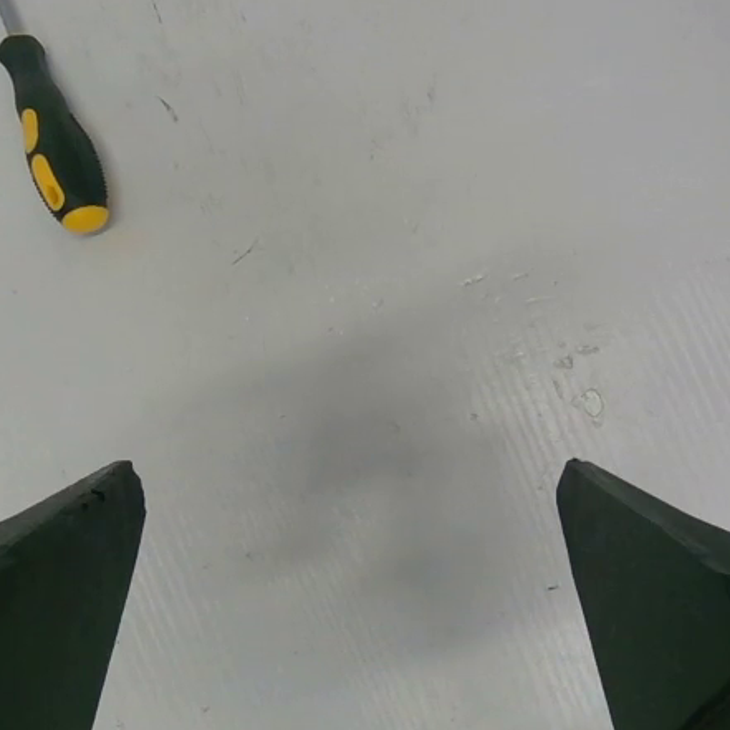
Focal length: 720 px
Input: Q: lateral offset of the screwdriver at 62,159 from the end effector's fingertips. Reply in plain English.
Output: The lateral shift required before the jaws line up with the screwdriver at 62,159 is 11.0 centimetres left.
Input: Along the line the hand is pointing, how far ahead of the fingertips does the screwdriver at 62,159 lie? Reply in plain English.
Output: The remaining forward travel before the fingers are even with the screwdriver at 62,159 is 15.6 centimetres.
